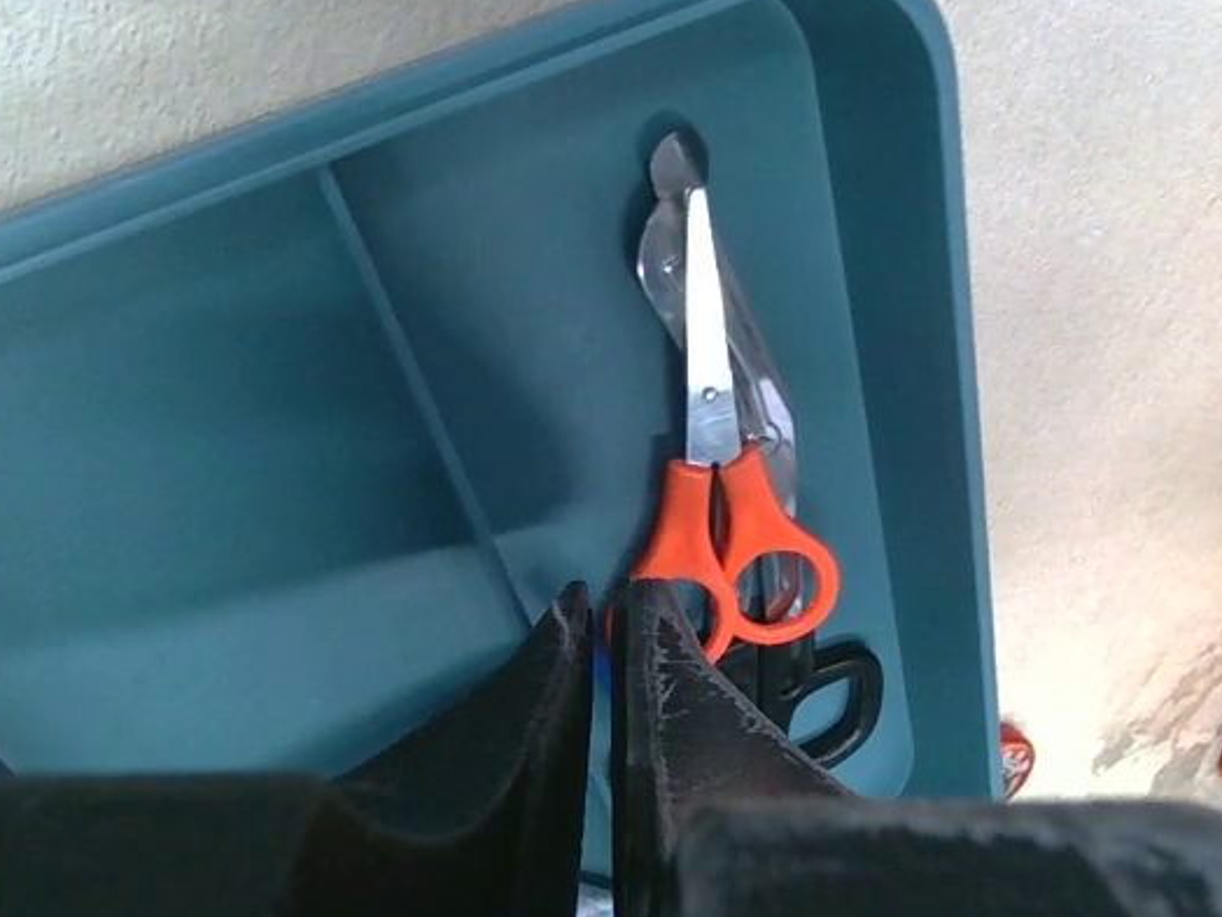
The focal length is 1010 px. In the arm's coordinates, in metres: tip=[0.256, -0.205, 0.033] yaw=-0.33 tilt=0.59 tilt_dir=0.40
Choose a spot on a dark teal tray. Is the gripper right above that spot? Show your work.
Dark teal tray: at (138, 470)
Where the gripper would land: (566, 529)
Gap right in the picture ≈ -0.059 m
Gap up in the picture ≈ 0.025 m
Picture right, in the arm's axes = (cos(yaw), sin(yaw)) = (cos(-0.33), sin(-0.33)) = (0.946, -0.324)
Picture up, in the arm's axes = (-sin(yaw), cos(yaw)) = (0.324, 0.946)
Move = gap right · picture right + gap up · picture up = -0.059 · (0.946, -0.324) + 0.025 · (0.324, 0.946) = (-0.048, 0.043) m
New position = tip + move = (0.256, -0.205) + (-0.048, 0.043) = (0.208, -0.162) m
Distance to move = √((-0.048)² + 0.043²) = 0.064 m
Lined up (within 0.02 m)? 0.064 ≥ 0.02, so no
